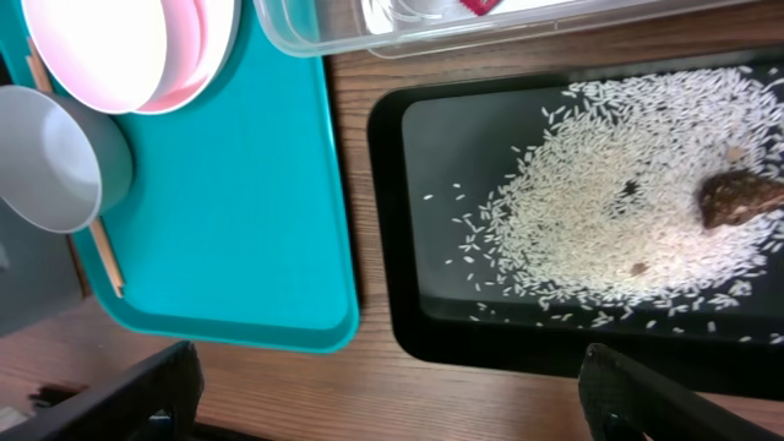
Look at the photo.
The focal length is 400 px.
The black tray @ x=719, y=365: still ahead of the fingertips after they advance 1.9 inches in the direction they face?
yes

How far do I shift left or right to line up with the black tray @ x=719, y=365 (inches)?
8.0 inches right

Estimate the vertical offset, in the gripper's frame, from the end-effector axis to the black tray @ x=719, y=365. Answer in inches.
4.4 inches down

